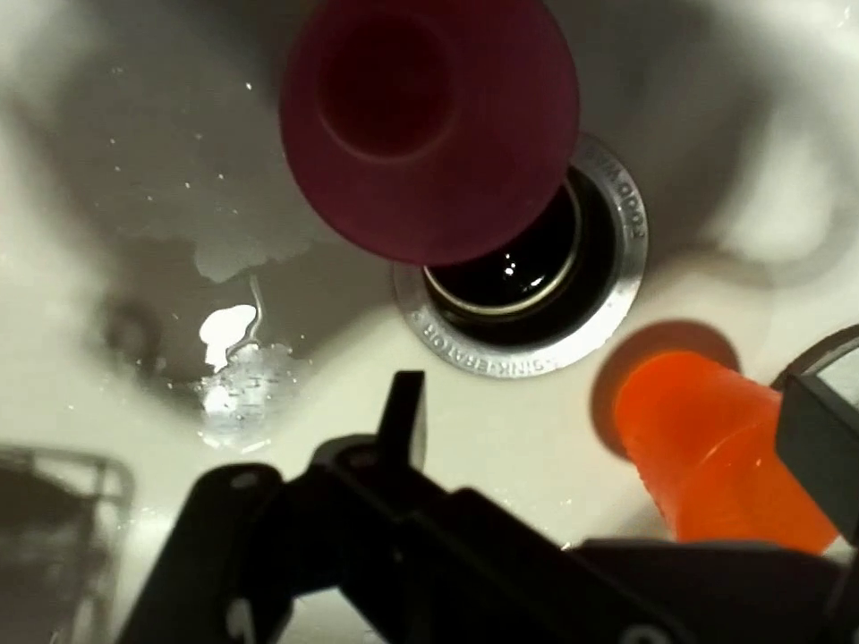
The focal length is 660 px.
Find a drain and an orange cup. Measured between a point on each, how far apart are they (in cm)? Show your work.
Drain: pixel (513, 311), depth ≈ 28.4 cm
Orange cup: pixel (696, 414), depth ≈ 24.9 cm
Difference in the image plane ≈ 7.8 cm
Depth difference = 28.4 - 24.9 = 3.5 cm
Straight-line distance = √(difference in the image plane² + depth difference²) = √(7.8² + 3.5²) = 8.5 cm
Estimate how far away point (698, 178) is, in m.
0.278
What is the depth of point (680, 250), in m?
0.289
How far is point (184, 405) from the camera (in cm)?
26.1
